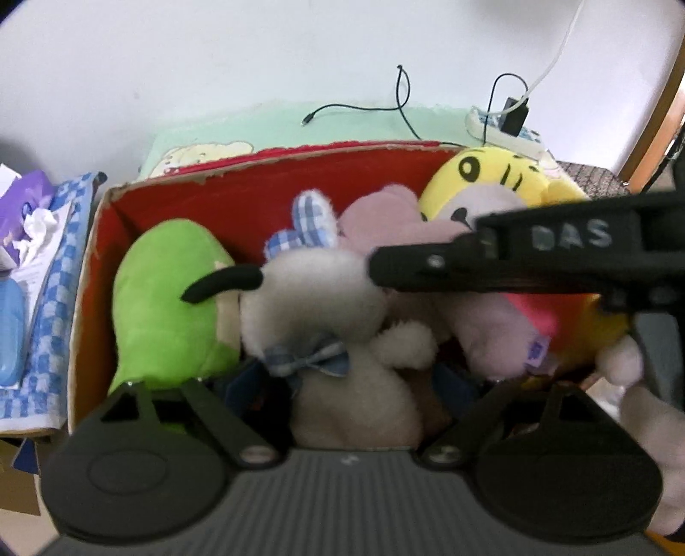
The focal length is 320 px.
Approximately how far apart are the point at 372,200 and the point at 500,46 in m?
0.631

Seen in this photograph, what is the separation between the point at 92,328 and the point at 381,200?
7.00 inches

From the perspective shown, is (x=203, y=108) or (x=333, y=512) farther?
(x=203, y=108)

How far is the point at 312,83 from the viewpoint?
48.7 centimetres

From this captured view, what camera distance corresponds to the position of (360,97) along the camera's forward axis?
53.7 centimetres

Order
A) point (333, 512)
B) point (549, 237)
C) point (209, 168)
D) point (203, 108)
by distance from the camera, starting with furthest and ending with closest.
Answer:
1. point (203, 108)
2. point (209, 168)
3. point (549, 237)
4. point (333, 512)

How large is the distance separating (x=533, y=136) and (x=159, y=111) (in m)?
0.711

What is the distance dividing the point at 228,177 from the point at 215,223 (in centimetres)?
3.5

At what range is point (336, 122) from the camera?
49.0cm

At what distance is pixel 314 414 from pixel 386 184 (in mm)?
163

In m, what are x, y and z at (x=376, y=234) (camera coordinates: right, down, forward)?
(0.013, -0.030, 0.181)

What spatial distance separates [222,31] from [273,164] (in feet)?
1.324

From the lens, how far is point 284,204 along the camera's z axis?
0.208 m

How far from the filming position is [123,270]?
0.131 m

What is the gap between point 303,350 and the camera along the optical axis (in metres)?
0.139

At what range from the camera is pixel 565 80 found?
58.6 cm

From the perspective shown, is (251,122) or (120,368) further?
(251,122)

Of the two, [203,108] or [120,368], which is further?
[203,108]

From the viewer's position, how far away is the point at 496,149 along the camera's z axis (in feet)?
0.604

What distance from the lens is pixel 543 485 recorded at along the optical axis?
0.044 metres

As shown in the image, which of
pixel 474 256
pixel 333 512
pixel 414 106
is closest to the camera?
pixel 333 512

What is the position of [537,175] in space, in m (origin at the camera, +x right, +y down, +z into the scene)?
(0.114, -0.068, 0.164)

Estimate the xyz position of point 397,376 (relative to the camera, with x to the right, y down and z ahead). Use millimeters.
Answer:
(20, 42, 142)
